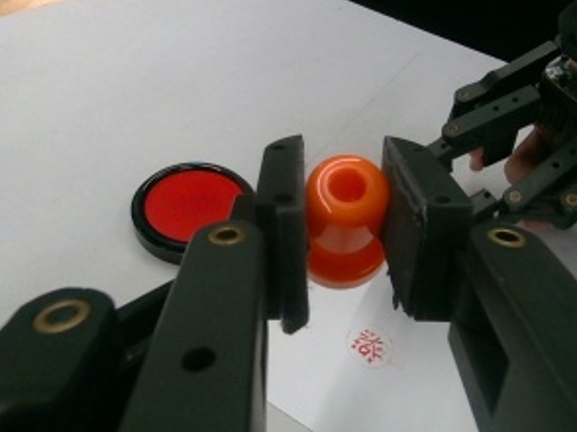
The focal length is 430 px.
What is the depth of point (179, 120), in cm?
30.2
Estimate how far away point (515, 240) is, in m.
0.074
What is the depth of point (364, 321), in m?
0.219
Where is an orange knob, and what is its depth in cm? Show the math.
Location: (346, 187)
Edge pixels: (347, 156), (347, 287)
Size in the image = 287 − 156 = 131 px
Actual size ≈ 3.2 cm
Depth = focal length × actual size ÷ size in the image = 430 × 3.2 ÷ 131 = 10.5 cm
